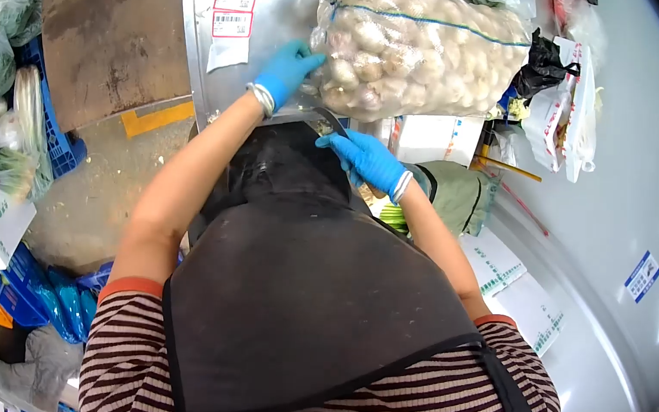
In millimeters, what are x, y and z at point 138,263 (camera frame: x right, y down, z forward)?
(-181, 53, 201)

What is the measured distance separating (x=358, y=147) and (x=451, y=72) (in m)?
0.206

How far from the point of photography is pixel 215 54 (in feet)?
1.210

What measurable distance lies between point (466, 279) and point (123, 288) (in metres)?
0.424

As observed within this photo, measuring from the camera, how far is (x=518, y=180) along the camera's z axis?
155.9cm

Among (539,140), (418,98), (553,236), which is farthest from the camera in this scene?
(553,236)

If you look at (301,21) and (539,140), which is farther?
(539,140)

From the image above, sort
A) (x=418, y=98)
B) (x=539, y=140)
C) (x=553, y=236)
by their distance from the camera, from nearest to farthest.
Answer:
1. (x=418, y=98)
2. (x=539, y=140)
3. (x=553, y=236)

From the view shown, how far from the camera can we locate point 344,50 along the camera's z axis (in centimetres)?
33.2

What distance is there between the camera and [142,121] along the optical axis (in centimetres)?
99.0

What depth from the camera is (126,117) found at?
926mm

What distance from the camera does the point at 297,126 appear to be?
0.596 metres

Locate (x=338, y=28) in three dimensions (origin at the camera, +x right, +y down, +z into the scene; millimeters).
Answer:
(19, -257, 323)

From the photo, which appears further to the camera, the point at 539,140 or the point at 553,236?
the point at 553,236

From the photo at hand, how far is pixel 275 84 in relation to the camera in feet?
1.068

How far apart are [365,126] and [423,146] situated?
8.63 inches

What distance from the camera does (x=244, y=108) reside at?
0.301 m

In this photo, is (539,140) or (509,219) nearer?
(539,140)

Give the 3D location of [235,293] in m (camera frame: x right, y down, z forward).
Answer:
(-0.068, 0.064, 0.176)

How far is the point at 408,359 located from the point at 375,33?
36.2 centimetres

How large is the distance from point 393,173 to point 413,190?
0.037 m

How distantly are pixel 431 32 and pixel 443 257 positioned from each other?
0.328m

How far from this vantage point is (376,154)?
377 mm
